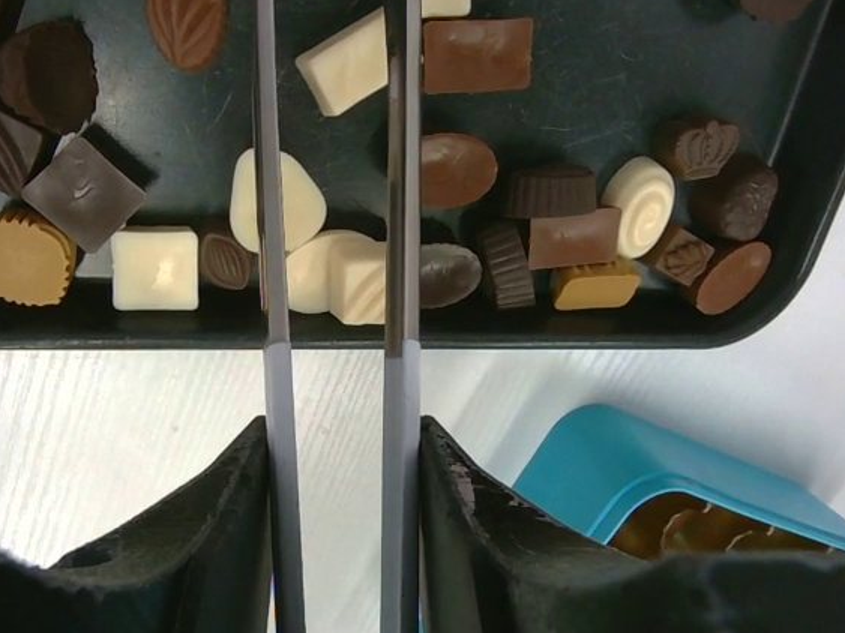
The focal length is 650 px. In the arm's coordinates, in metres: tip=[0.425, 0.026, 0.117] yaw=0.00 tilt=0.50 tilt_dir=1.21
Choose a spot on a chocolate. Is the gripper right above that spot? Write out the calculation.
Chocolate: pixel (461, 164)
Spot straight below the gripper: (299, 303)
Offset right in the image ≈ 0.055 m
Offset up in the image ≈ 0.046 m
Image right, in the arm's axes = (cos(yaw), sin(yaw)) = (cos(0.00), sin(0.00)) = (1.000, 0.000)
Image up, in the arm's axes = (-sin(yaw), cos(yaw)) = (0.000, 1.000)
Move = offset right × image right + offset up × image up = 0.055 × (1.000, 0.000) + 0.046 × (0.000, 1.000) = (0.055, 0.046) m
Target = tip + move = (0.425, 0.026) + (0.055, 0.046) = (0.480, 0.072) m
Length of the move = √(0.055² + 0.046²) = 0.072 m
Lined up (within 0.02 m)? 0.072 ≥ 0.02, so no
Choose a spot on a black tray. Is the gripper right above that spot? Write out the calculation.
Black tray: pixel (646, 51)
Spot straight below the gripper: (299, 303)
Offset right in the image ≈ 0.129 m
Offset up in the image ≈ 0.081 m
Image right, in the arm's axes = (cos(yaw), sin(yaw)) = (cos(0.00), sin(0.00)) = (1.000, 0.000)
Image up, in the arm's axes = (-sin(yaw), cos(yaw)) = (0.000, 1.000)
Move = offset right × image right + offset up × image up = 0.129 × (1.000, 0.000) + 0.081 × (0.000, 1.000) = (0.129, 0.081) m
Target = tip + move = (0.425, 0.026) + (0.129, 0.081) = (0.554, 0.107) m
Length of the move = √(0.129² + 0.081²) = 0.152 m
Lined up (within 0.02 m)? 0.152 ≥ 0.02, so no
